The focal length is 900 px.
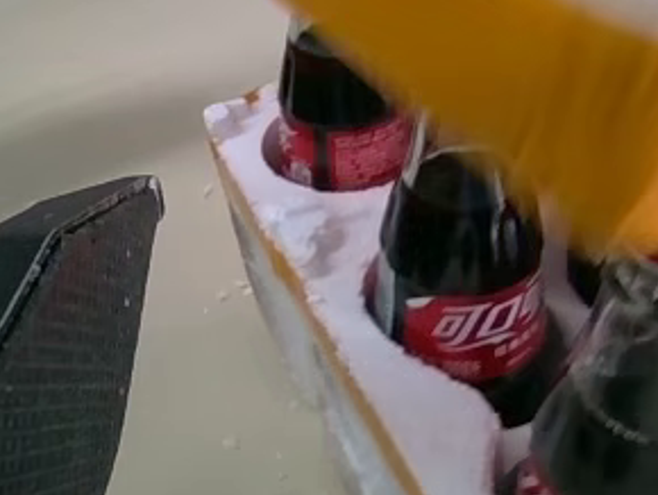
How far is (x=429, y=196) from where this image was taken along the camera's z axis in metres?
0.247

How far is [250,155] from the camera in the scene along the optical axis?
346 mm

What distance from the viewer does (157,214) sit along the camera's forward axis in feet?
0.322

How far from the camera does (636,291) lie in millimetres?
167

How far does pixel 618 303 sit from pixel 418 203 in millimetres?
85

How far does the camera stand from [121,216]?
0.290ft

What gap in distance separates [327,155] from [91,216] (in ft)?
0.784

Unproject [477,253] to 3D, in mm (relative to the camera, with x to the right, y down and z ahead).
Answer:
(41, 1, 246)

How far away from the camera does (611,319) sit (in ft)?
0.582

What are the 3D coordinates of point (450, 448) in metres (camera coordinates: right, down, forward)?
(0.031, 0.050, 0.233)

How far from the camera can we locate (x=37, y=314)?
70mm

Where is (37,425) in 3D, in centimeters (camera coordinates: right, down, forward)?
(-2.2, 1.4, 7.1)

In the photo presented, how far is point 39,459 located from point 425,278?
0.620ft

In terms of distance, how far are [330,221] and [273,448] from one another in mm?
96

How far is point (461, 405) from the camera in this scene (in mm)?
244

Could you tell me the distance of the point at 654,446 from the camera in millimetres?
184
